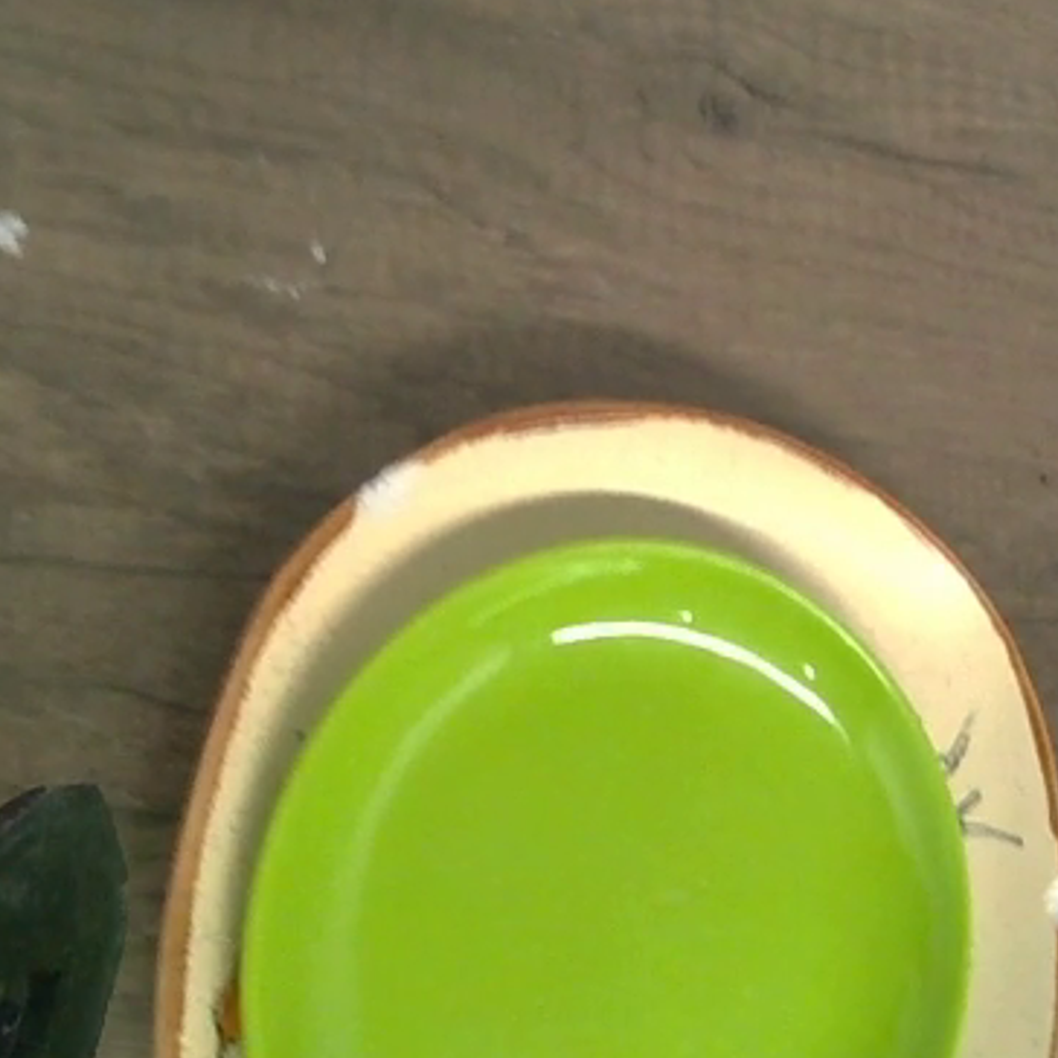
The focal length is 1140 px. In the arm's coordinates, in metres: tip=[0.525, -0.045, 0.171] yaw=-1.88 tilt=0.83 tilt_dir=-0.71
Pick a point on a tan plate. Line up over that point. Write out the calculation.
Tan plate: pixel (524, 481)
Where the gripper would land: (357, 821)
Error right in the picture: about 0.029 m
Error up in the picture: about 0.067 m
Picture right, in the arm's axes = (cos(yaw), sin(yaw)) = (cos(-1.88), sin(-1.88)) = (-0.304, -0.953)
Picture up, in the arm's axes = (-sin(yaw), cos(yaw)) = (0.953, -0.304)
Move = error right * picture right + error up * picture up = 0.029 * (-0.304, -0.953) + 0.067 * (0.953, -0.304) = (0.055, -0.048) m
Goal = tip + move = (0.525, -0.045) + (0.055, -0.048) = (0.580, -0.093) m
Length of the move = sqrt(0.055^2 + (-0.048)^2) = 0.073 m
Already lined up (within 0.02 m)? 0.073 >= 0.02, so no
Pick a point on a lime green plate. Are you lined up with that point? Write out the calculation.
Lime green plate: pixel (614, 844)
Where the gripper would land: (357, 821)
Error right in the picture: about 0.053 m
Error up in the picture: about -0.006 m
Picture right, in the arm's axes = (cos(yaw), sin(yaw)) = (cos(-1.88), sin(-1.88)) = (-0.304, -0.953)
Picture up, in the arm's axes = (-sin(yaw), cos(yaw)) = (0.953, -0.304)
Move = error right * picture right + error up * picture up = 0.053 * (-0.304, -0.953) + (-0.006) * (0.953, -0.304) = (-0.022, -0.049) m
Goal = tip + move = (0.525, -0.045) + (-0.022, -0.049) = (0.503, -0.094) m
Length of the move = sqrt((-0.022)^2 + (-0.049)^2) = 0.054 m
Lined up (within 0.02 m)? 0.054 >= 0.02, so no
